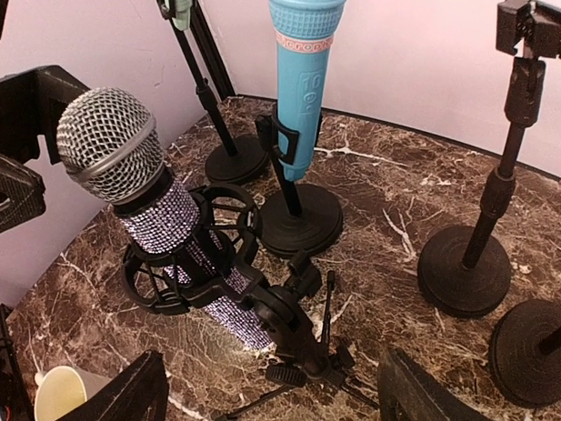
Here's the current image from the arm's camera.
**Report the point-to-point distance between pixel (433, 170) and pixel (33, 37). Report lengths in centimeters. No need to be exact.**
69

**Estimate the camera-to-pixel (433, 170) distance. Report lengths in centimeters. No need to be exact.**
40

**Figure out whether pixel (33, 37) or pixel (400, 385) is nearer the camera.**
pixel (400, 385)

